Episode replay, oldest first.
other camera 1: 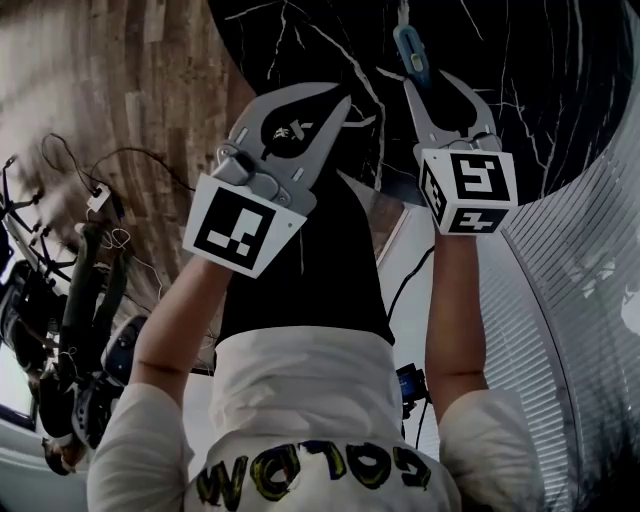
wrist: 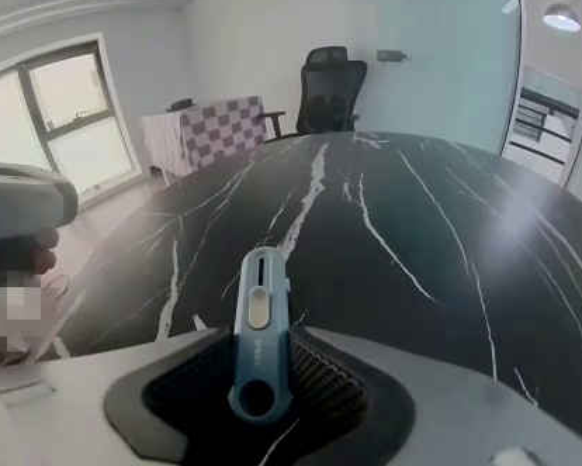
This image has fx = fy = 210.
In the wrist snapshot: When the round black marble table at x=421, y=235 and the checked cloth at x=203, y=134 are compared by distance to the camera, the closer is the round black marble table.
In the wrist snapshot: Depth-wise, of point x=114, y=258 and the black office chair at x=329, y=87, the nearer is point x=114, y=258.
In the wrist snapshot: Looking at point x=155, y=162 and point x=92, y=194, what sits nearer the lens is point x=155, y=162.
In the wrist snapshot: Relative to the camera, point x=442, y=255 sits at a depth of 168 mm.
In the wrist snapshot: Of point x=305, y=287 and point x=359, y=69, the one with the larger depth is point x=359, y=69.
